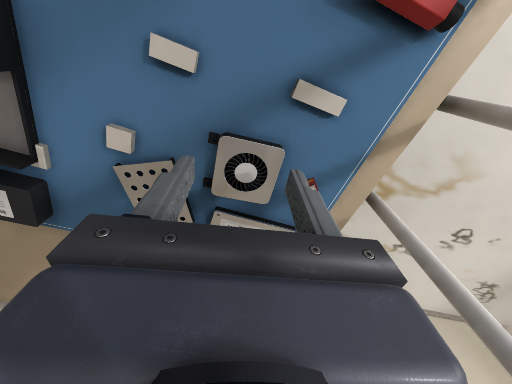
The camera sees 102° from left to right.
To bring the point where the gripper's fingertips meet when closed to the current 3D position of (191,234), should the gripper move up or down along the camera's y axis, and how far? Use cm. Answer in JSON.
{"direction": "down", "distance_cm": 2.9}

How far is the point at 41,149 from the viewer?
18.5 centimetres

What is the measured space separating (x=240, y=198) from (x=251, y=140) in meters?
0.06

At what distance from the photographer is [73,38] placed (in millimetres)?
148

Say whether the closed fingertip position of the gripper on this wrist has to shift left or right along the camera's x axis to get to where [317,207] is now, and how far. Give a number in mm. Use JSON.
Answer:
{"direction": "right", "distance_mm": 47}

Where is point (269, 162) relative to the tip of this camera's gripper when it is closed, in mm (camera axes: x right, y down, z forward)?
(23, -13, 31)

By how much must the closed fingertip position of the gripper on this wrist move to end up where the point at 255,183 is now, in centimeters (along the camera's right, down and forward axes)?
(1.0, 0.5, 5.1)

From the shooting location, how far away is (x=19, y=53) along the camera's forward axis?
0.493ft

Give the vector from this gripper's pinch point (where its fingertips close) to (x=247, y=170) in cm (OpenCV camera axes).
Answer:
(0.3, -0.6, 3.5)

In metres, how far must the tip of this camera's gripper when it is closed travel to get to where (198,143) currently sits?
0.06

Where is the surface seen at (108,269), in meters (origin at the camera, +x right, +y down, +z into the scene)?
(-0.040, 0.021, 0.056)

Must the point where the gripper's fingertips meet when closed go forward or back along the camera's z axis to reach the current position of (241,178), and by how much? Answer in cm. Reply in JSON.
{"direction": "forward", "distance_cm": 4.0}

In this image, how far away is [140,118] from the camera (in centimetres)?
17.9

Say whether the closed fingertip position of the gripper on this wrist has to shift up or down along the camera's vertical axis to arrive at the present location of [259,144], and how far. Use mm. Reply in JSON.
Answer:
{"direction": "up", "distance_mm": 28}

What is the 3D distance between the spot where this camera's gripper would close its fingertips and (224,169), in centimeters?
4.7

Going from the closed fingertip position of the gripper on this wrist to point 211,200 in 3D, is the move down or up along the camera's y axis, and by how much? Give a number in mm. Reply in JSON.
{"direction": "down", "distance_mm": 24}

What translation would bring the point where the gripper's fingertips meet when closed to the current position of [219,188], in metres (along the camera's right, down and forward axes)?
(-0.026, 0.011, 0.045)

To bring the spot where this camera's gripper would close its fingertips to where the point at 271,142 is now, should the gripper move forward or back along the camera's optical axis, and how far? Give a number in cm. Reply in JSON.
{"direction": "forward", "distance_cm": 3.1}

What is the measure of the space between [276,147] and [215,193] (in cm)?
7.7

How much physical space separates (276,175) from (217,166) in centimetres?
5.7
